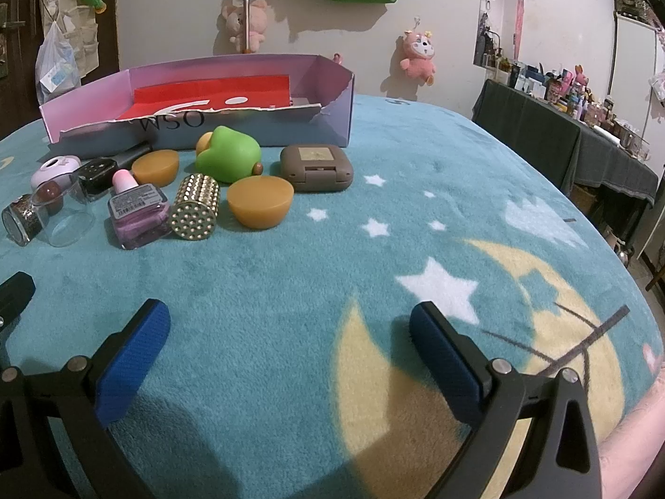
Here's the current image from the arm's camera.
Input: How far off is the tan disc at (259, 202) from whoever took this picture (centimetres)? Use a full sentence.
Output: Along the camera's viewing axis, the tan disc at (259, 202) is 15.0 cm out.
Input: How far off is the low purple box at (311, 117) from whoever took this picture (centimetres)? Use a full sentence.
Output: Along the camera's viewing axis, the low purple box at (311, 117) is 22.6 cm out.
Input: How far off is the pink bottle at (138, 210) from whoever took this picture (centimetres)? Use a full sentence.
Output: Along the camera's viewing axis, the pink bottle at (138, 210) is 13.7 cm out.
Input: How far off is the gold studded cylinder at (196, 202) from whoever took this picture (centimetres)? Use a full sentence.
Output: Along the camera's viewing axis, the gold studded cylinder at (196, 202) is 14.0 cm out.
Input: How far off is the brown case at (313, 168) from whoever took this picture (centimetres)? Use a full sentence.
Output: Along the camera's viewing axis, the brown case at (313, 168) is 18.2 cm out.
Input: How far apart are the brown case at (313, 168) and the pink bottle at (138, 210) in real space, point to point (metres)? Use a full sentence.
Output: The actual distance between the brown case at (313, 168) and the pink bottle at (138, 210) is close to 0.108 m.
